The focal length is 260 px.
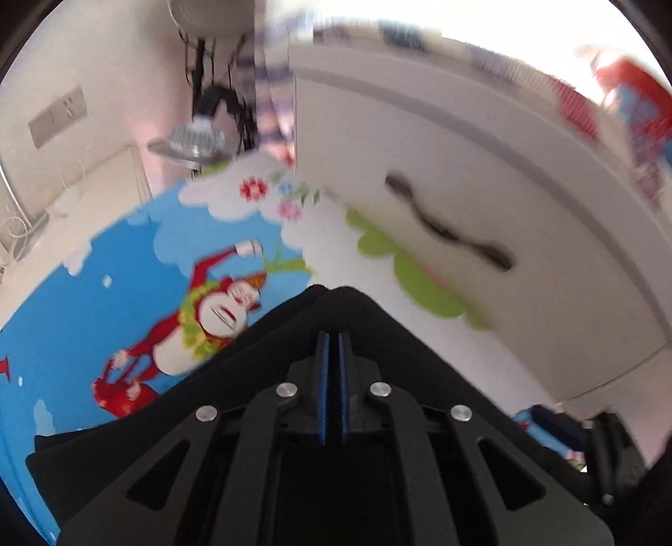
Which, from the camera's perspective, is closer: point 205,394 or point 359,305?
point 205,394

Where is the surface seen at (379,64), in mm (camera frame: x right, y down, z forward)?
(40, -198, 177)

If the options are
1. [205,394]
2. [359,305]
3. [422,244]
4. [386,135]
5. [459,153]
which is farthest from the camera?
[422,244]

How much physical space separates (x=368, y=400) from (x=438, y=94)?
0.218 metres

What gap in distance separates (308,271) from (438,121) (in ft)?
0.586

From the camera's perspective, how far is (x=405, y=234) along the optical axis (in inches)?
10.98

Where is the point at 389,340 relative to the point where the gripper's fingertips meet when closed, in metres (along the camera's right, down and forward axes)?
(0.029, -0.002, 0.002)

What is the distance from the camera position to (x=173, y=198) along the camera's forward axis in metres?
0.290

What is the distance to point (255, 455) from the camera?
0.051 meters

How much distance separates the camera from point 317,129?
295 millimetres

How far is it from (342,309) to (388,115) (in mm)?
194

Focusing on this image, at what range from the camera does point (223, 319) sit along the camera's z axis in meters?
0.199

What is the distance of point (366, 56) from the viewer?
0.180 m

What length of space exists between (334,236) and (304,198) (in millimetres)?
74

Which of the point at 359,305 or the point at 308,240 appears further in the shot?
the point at 308,240

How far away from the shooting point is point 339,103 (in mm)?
244

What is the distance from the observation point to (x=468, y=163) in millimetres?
182

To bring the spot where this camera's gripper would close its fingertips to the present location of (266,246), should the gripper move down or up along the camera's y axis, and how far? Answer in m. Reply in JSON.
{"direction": "up", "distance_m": 0.067}

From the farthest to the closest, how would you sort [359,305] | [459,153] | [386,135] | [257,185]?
[257,185], [386,135], [459,153], [359,305]

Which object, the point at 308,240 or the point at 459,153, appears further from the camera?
the point at 308,240

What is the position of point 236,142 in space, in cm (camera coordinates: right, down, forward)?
(-21.5, -29.5, 47.9)

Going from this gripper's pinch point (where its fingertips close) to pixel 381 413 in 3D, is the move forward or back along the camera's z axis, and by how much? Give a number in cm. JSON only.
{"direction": "back", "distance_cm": 5.8}

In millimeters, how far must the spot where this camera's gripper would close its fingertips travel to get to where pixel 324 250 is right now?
141

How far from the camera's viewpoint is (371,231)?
0.919 ft

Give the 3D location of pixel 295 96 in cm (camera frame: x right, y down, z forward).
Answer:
(-5.5, -24.6, 28.6)

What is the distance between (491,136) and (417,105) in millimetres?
71

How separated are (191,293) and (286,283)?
0.090 meters
